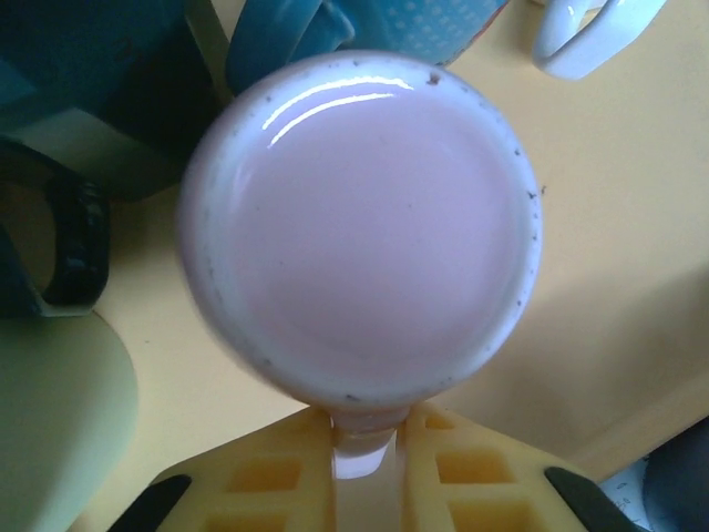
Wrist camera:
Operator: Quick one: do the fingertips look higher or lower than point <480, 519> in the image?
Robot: Higher
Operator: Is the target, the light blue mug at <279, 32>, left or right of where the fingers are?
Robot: Left
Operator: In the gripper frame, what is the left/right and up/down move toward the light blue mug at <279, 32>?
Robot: Left 2.0 cm, then up 7.7 cm
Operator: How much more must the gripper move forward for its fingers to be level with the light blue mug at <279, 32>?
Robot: Approx. 4.0 cm
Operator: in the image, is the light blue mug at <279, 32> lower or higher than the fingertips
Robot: Higher
